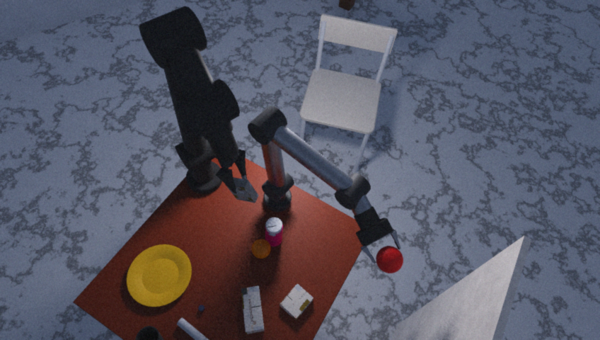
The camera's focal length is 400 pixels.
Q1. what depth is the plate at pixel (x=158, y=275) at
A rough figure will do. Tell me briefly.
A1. Approximately 1.3 m.

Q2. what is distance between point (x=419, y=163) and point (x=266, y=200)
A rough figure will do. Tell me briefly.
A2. Just about 1.6 m.

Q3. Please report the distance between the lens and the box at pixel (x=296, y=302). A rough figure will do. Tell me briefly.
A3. Approximately 1.3 m.

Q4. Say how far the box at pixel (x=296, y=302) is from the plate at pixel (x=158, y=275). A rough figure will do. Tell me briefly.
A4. It comes to 0.5 m.

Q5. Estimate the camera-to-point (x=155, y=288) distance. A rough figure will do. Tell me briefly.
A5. Depth: 1.3 m.

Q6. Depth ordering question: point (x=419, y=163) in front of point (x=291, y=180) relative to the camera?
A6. No.

